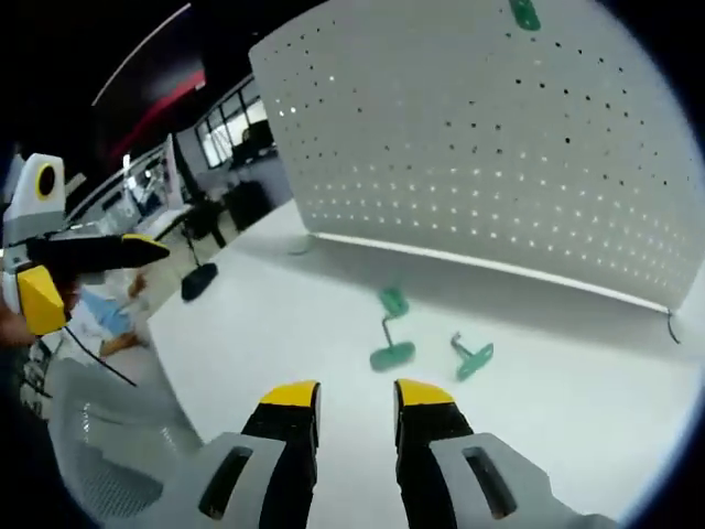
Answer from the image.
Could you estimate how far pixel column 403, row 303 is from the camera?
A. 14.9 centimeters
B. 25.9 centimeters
B.
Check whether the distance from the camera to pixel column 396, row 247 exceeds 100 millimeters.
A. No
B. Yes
B.
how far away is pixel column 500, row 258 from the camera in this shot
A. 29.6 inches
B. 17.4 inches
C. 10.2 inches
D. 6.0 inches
C.
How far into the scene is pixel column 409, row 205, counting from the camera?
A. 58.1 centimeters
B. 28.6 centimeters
B.
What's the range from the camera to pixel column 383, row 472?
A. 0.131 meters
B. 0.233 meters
A.
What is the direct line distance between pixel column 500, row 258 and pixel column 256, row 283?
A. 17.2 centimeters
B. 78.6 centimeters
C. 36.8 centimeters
C.
